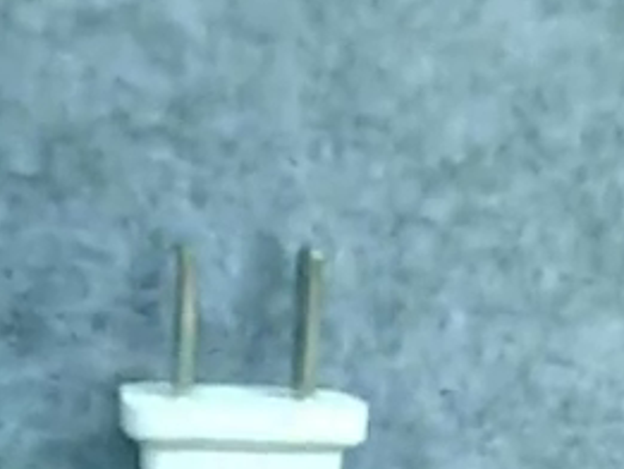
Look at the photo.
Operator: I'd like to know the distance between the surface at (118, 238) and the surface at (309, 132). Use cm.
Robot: 2.2
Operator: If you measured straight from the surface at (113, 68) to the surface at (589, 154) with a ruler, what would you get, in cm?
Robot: 5.0
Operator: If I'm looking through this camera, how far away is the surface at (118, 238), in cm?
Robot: 10.7
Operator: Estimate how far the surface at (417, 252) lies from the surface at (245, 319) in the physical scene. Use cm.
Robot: 1.9
